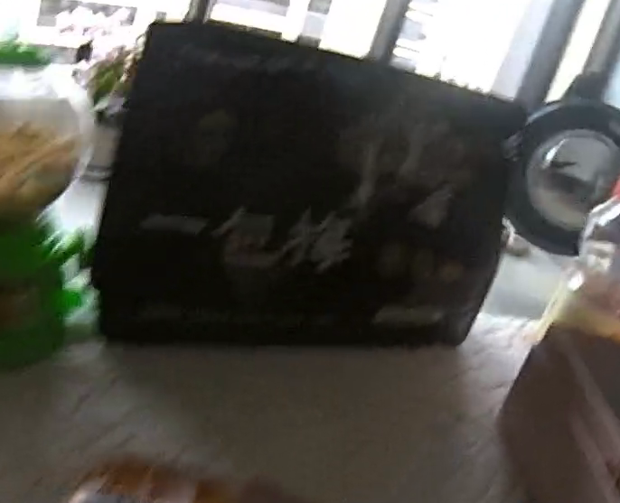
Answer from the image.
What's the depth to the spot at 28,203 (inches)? 11.0 inches
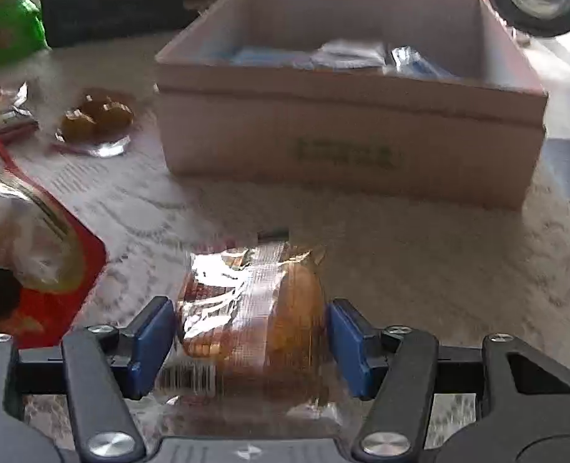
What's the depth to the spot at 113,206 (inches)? 9.3 inches
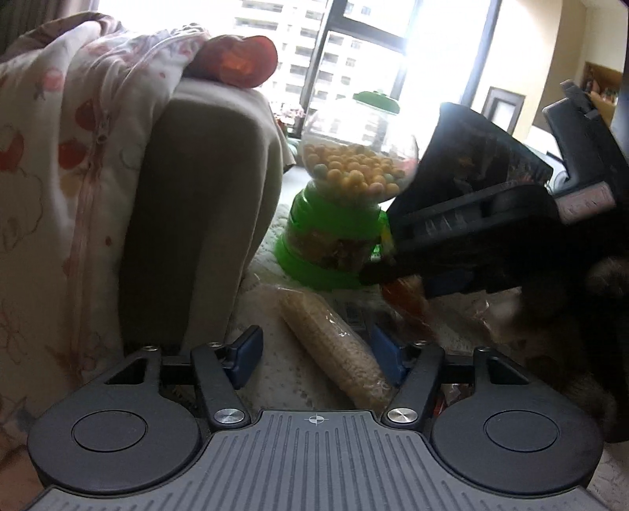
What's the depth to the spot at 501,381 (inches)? 2.9 inches
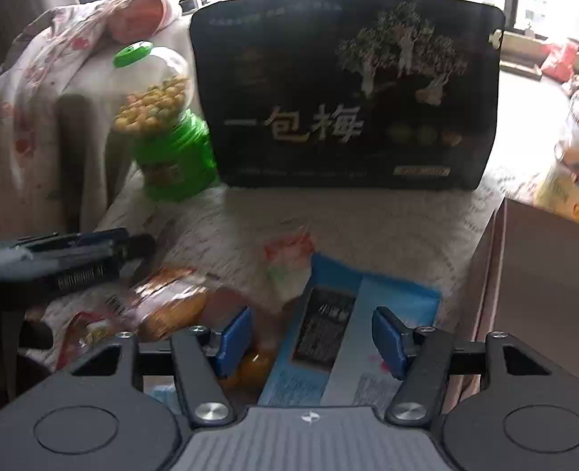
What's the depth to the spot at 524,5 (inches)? 55.2 inches
